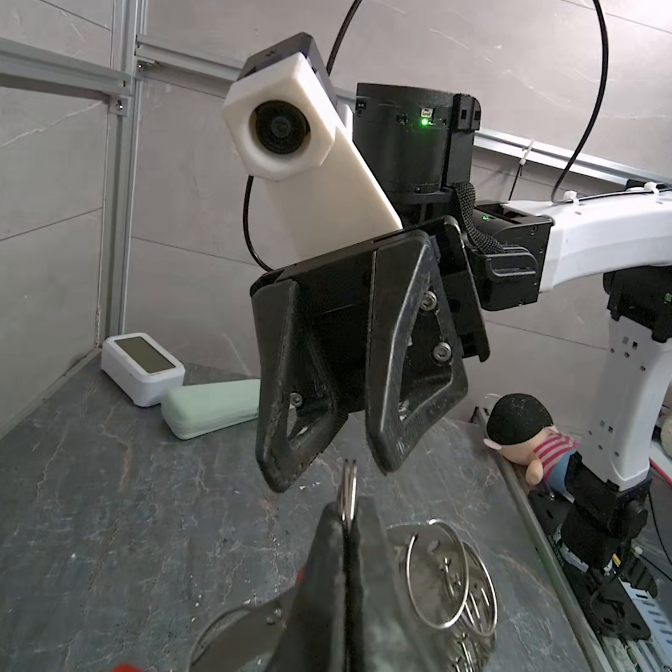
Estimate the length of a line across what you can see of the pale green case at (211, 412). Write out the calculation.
Real span ≈ 6.7 cm
Edge pixels: (209, 383), (213, 430)
Span in pixels = sqrt((213 - 209)^2 + (430 - 383)^2) = 47 px
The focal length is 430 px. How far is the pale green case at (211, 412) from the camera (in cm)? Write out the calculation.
Distance from the camera = focal length * real span / span in pixels = 430 * 6.7 / 47 = 61.3 cm
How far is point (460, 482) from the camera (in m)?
0.656
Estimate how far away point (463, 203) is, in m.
0.265
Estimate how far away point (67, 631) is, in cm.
36.4
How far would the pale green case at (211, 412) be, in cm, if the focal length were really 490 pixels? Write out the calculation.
Distance from the camera = focal length * real span / span in pixels = 490 * 6.7 / 47 = 69.9 cm
